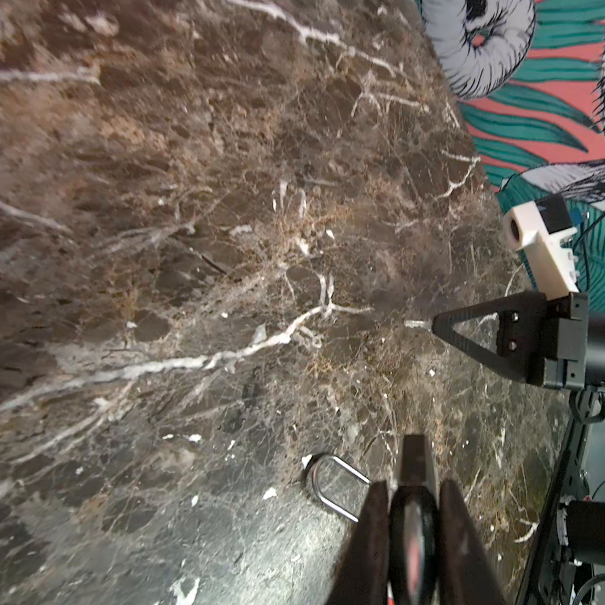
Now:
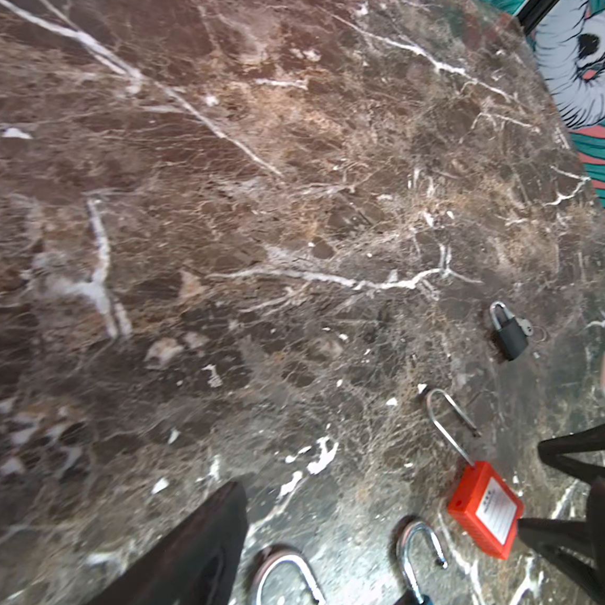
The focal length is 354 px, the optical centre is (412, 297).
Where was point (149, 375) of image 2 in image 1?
out of view
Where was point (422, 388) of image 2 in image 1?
[307, 460]
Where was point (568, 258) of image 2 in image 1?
[461, 254]
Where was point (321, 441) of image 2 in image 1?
[174, 587]
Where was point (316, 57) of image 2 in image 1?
[111, 27]
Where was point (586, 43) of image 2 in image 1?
[473, 4]
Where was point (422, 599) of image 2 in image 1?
out of view
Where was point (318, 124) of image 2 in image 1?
[125, 138]
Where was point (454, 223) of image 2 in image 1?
[336, 243]
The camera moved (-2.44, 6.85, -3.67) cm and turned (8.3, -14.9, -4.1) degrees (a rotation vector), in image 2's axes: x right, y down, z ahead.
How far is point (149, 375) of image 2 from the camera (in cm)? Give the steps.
In image 1: out of view, so can't triangulate
Depth ~ 17.5 cm
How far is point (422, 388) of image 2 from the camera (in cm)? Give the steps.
In image 1: (307, 460)
Lens distortion: small, but non-square pixels can throw off triangulation
Depth ~ 26.5 cm
